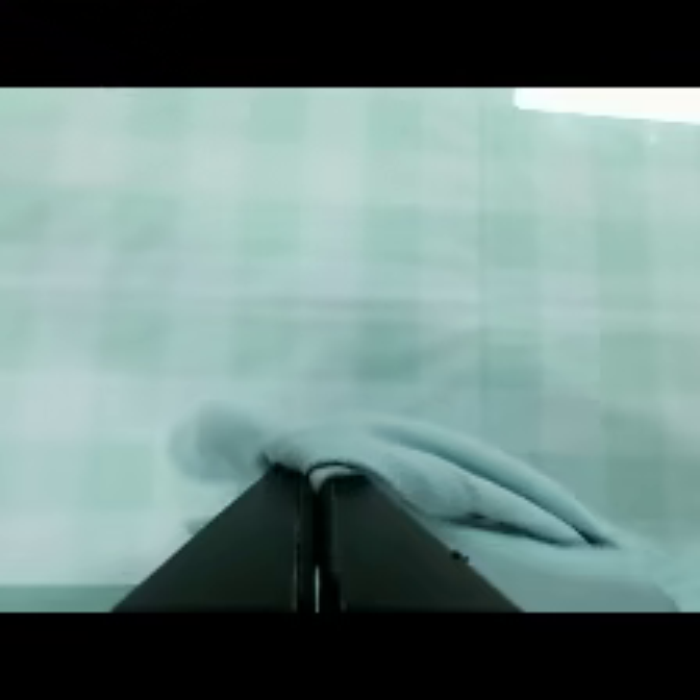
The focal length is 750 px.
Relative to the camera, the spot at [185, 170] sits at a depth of 0.47 meters.
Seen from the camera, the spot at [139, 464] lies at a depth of 0.43 meters.
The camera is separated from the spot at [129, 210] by 0.46 meters.
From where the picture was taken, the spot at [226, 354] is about 0.45 meters away.
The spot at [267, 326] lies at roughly 0.46 meters from the camera.
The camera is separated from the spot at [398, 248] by 0.48 meters.
